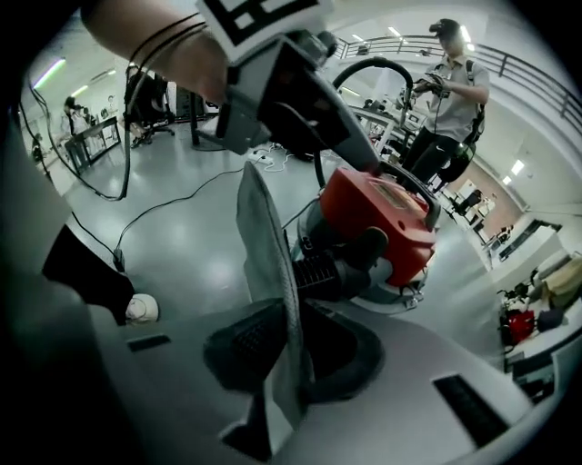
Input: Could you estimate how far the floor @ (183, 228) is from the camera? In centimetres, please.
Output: around 56.6 cm
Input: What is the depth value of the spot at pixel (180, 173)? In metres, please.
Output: around 0.843 m
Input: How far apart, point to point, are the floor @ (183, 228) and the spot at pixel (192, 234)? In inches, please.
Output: around 2.9 in
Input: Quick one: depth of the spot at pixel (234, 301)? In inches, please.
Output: around 17.2 in
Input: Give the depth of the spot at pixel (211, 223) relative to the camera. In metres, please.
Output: around 0.623 m
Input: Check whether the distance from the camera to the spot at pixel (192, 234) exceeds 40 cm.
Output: yes
